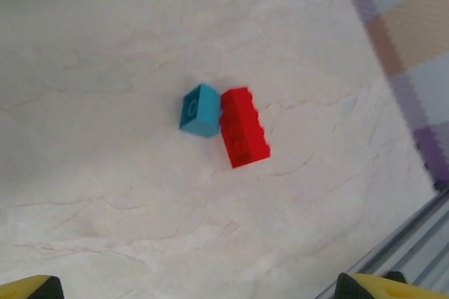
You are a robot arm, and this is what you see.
Operator: Looking at the small blue lego @ 200,115, how wide is it?
(1) 0.9 centimeters (2) 1.7 centimeters (3) 3.2 centimeters (4) 0.5 centimeters
Robot: 3
Operator: Looking at the red lego @ 247,147, how wide is it?
(1) 13.8 centimeters (2) 6.8 centimeters (3) 3.4 centimeters (4) 27.9 centimeters
Robot: 3
Operator: What does the red lego @ 247,147 measure lengthwise?
(1) 6.2 centimeters (2) 4.1 centimeters
Robot: 1
